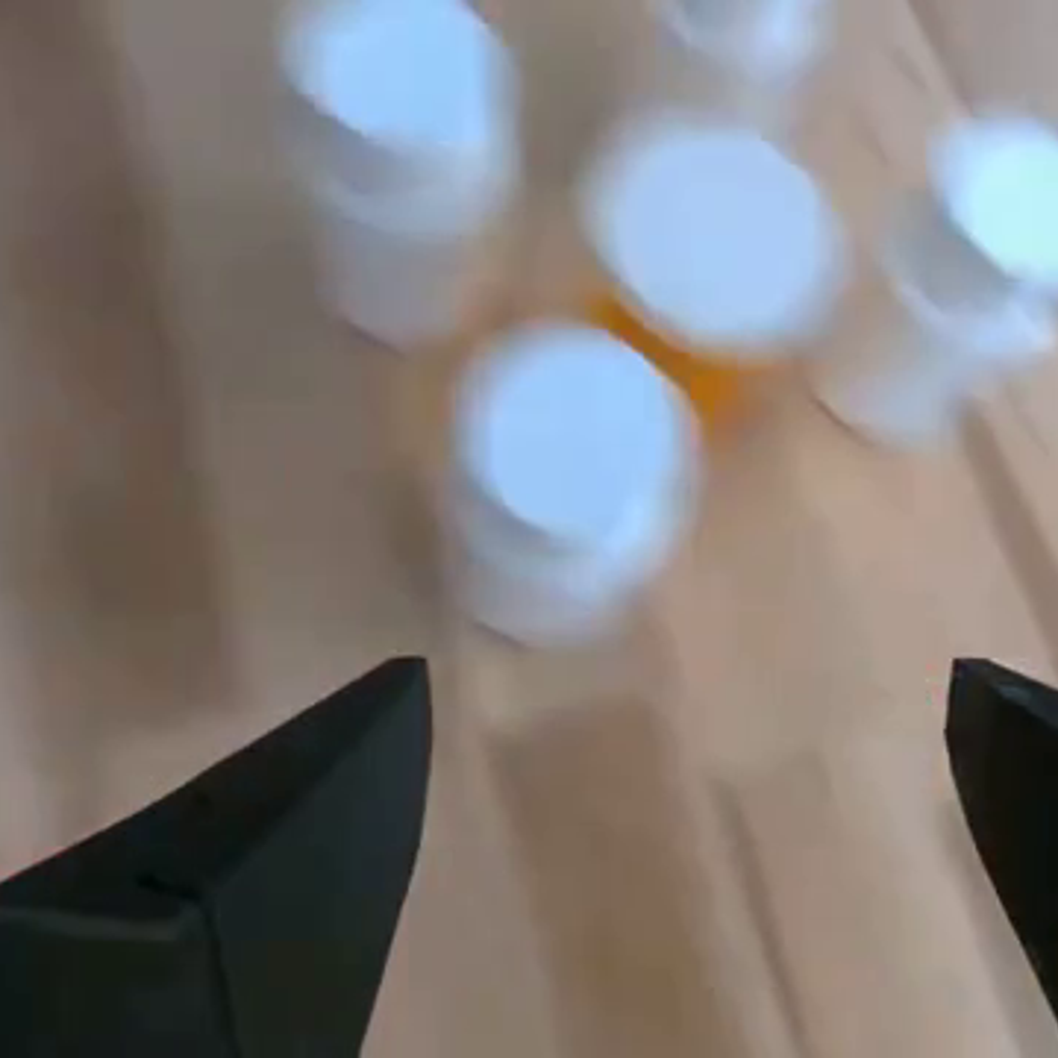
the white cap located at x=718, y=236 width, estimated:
4.9 centimeters.
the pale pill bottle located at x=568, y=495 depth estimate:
14.5 centimeters.
